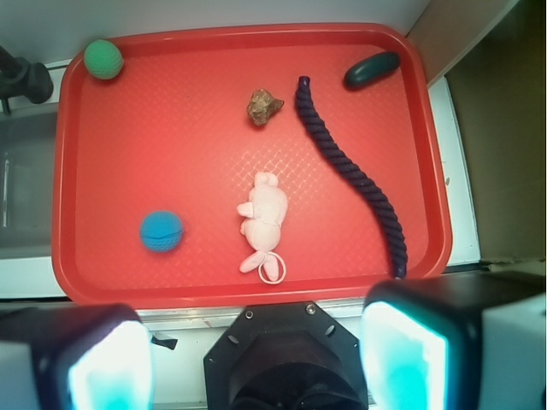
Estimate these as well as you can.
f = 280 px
By my estimate, the spot at pixel 279,83 is thirty-one centimetres from the camera.
Relative to the camera, the spot at pixel 539,183 sits at a depth of twenty-two centimetres.
The camera sees the spot at pixel 473,30 at a depth of twenty-three centimetres.
